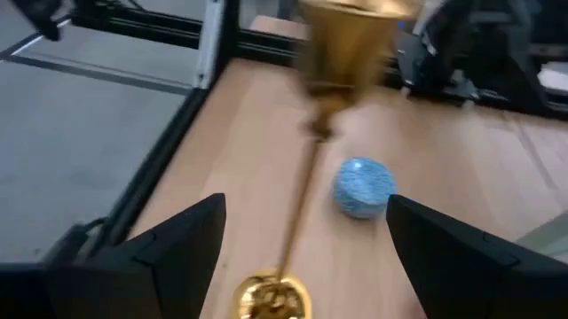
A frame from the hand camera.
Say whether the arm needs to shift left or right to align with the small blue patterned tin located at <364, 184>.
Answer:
right
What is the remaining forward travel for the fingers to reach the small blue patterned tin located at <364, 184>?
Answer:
16.7cm
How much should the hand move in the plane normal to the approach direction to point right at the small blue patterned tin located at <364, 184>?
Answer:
7.0cm right, 7.0cm down
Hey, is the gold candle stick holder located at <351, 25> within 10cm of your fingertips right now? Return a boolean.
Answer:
true
